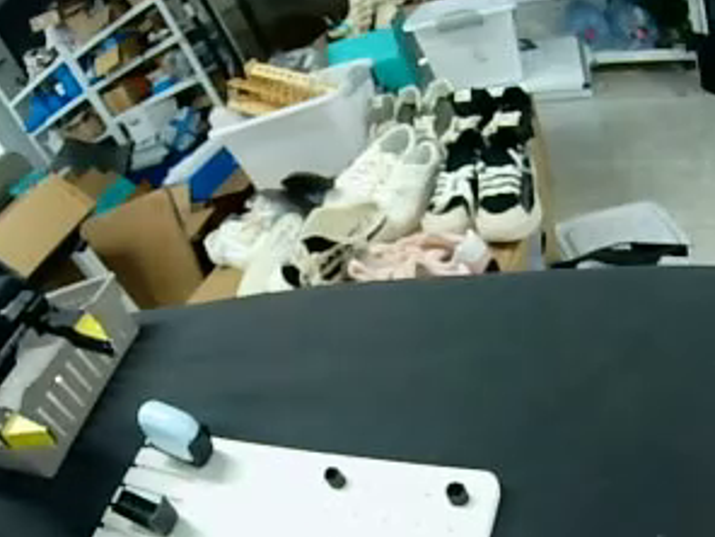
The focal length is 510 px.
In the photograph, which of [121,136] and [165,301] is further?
[121,136]

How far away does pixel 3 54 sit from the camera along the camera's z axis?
13.194 feet

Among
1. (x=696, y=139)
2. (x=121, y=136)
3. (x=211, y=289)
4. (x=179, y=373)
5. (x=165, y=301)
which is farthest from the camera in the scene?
(x=121, y=136)

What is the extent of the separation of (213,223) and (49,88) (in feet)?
10.600

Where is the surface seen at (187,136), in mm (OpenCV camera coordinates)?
(-1187, -981, 3434)

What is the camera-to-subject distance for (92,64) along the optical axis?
351.8cm

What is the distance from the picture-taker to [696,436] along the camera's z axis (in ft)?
0.772

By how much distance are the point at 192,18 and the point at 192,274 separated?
2328mm

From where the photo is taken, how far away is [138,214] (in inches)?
64.08

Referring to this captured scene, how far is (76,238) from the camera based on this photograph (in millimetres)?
1460

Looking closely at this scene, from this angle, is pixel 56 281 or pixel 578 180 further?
pixel 578 180

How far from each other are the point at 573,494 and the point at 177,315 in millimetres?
469

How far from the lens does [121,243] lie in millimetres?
1666

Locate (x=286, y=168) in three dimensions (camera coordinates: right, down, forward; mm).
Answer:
(-184, -269, 1323)

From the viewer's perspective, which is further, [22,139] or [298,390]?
[22,139]

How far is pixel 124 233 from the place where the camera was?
5.429ft

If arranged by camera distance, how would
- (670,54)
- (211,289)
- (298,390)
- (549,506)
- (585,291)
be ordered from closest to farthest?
(549,506)
(585,291)
(298,390)
(211,289)
(670,54)

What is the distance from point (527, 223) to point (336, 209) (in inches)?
13.08

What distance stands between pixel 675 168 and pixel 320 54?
4.589 ft

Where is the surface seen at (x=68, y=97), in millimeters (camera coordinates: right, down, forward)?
(-2427, -1603, 3758)

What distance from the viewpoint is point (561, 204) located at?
179.4cm

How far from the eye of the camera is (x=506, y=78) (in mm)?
1301

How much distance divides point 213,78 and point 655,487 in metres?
3.648
